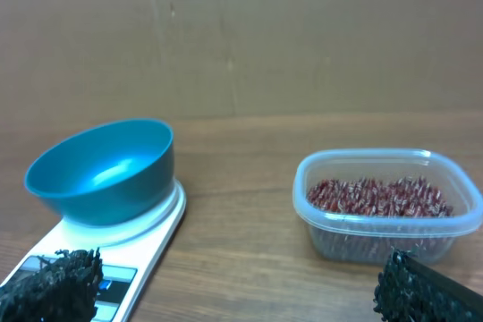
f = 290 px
Input: Forward distance along the gripper's pointing direction, fingertips to the scale at (132, 241) in centimeters?
Output: approx. 18.0cm
Input: How far to go forward till I'm level with the bowl at (100, 178) in centimeters?
Output: approx. 28.0cm
Input: left or right to line up w/ the scale at (132, 241)?
Output: left
